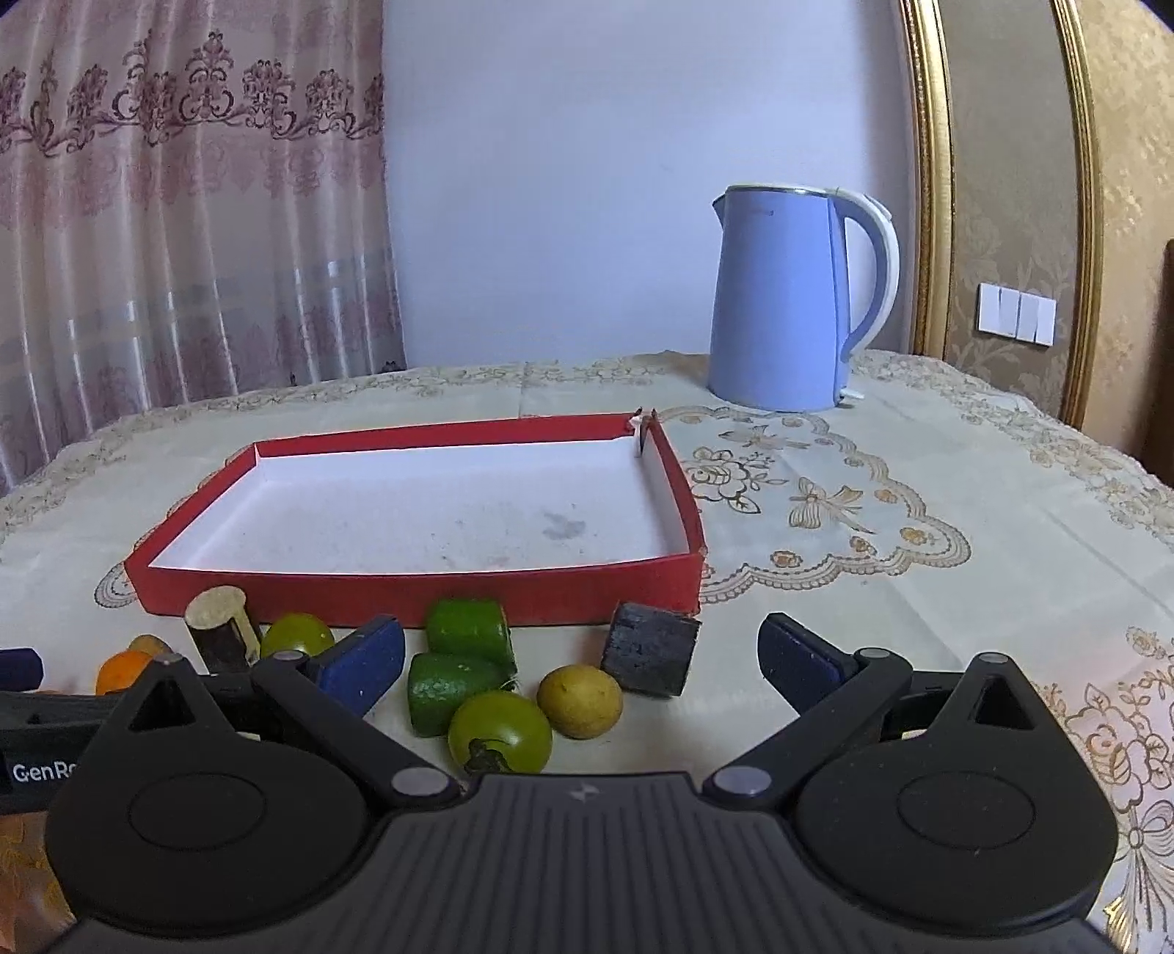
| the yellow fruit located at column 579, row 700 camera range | 18.3 centimetres |
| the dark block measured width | 3.4 centimetres |
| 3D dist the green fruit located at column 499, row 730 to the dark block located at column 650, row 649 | 6.7 centimetres |
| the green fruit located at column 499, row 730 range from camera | 15.9 centimetres |
